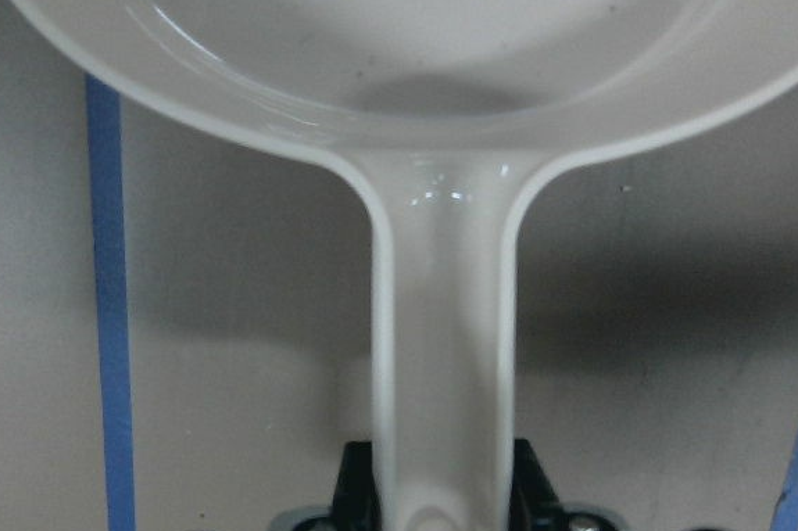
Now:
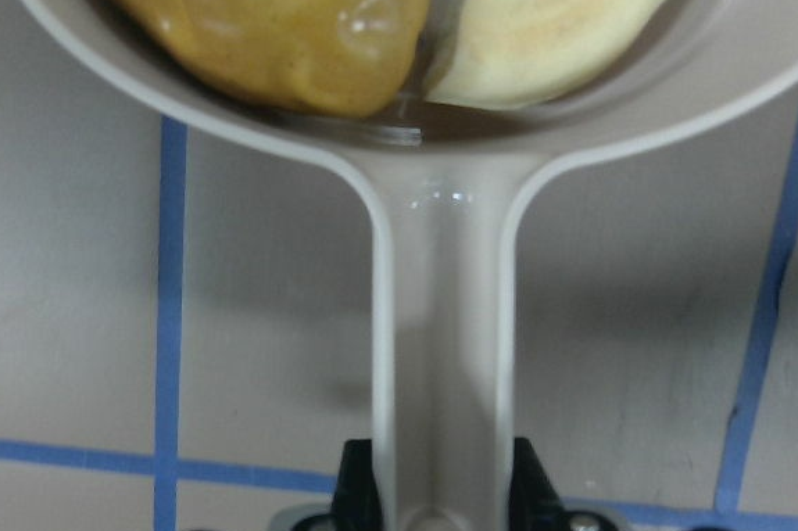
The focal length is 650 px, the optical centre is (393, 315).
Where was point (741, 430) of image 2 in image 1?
[789, 518]
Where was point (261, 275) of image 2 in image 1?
[225, 362]
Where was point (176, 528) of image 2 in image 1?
out of view
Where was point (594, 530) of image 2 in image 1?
on the gripper
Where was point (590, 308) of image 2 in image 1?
[619, 390]
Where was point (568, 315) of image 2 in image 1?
[593, 399]
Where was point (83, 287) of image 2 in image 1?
[10, 381]
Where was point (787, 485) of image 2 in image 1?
out of view
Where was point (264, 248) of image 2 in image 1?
[227, 331]
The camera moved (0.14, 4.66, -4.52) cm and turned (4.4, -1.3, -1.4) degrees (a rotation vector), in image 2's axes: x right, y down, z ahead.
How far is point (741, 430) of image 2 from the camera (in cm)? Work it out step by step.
Same point in image 1: (789, 518)
Lens distortion: small
Corrected for the turn = (789, 518) rotated by (-4.4, 1.3, 1.4) degrees = (815, 588)
Parallax in y = 588 - 430 = 158 px
Pixels from centre = 588 - 315 = 273 px
Depth = (focal length × move down - pixels from centre × move ahead) / parallax = (650 × 4.66 - 273 × (-4.52)) / 158 = (3029 - (-1233.96)) / 158 = 4262.96 / 158 = 27.0 cm
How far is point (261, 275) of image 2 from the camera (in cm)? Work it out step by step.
Same point in image 1: (225, 362)
Lens distortion: small
Corrected for the turn = (225, 362) rotated by (-4.4, 1.3, 1.4) degrees = (238, 408)
Parallax in y = 408 - 275 = 133 px
Pixels from centre = 408 - 315 = 93 px
Depth = (focal length × move down - pixels from centre × move ahead) / parallax = (650 × 4.66 - 93 × (-4.52)) / 133 = (3029 - (-420.36)) / 133 = 3449.36 / 133 = 25.9 cm
